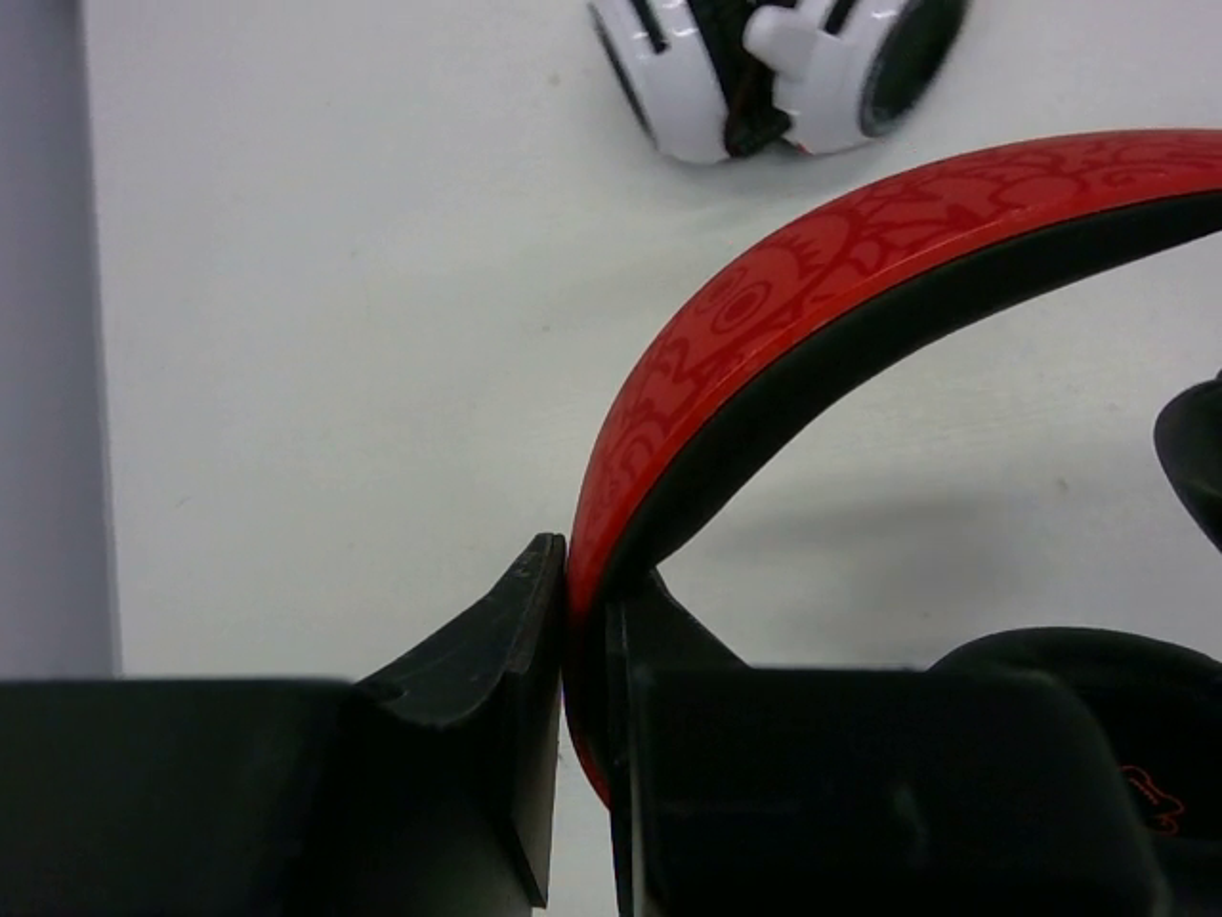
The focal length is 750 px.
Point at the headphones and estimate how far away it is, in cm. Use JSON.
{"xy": [722, 77], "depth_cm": 28.0}
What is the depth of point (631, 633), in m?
0.09
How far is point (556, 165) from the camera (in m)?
0.38
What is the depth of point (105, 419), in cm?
45.1
